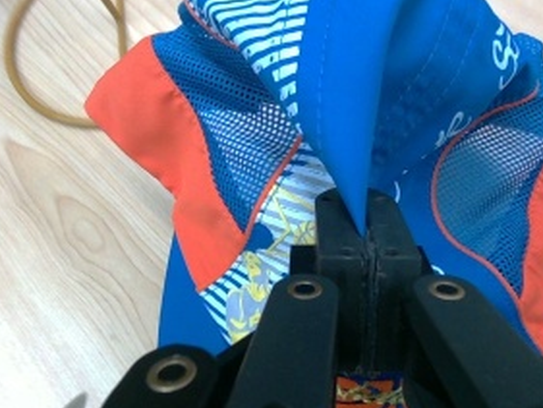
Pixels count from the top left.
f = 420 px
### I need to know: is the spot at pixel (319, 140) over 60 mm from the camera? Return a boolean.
True

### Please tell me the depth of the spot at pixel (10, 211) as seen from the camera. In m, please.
Estimated at 0.264 m.

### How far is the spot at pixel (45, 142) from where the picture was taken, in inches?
Estimated at 10.9 in.

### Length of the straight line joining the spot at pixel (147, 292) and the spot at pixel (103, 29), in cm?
18.6 cm

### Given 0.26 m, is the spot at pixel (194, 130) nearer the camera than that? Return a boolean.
True

